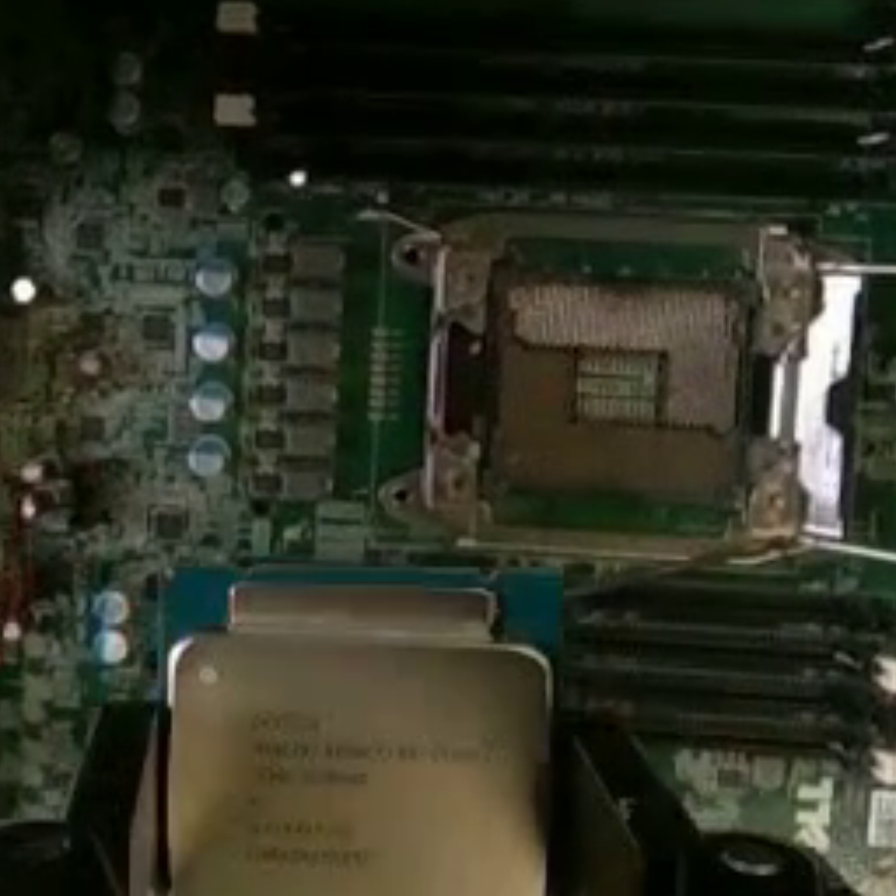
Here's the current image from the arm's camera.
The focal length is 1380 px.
Tell me the width of the open metal-framed socket in the real world. Roughly is fine. Tell me briefly.
Answer:
Roughly 80 millimeters.
Which is closer: the open metal-framed socket, the cpu? Tell me briefly.
Answer:
The cpu is the nearer one.
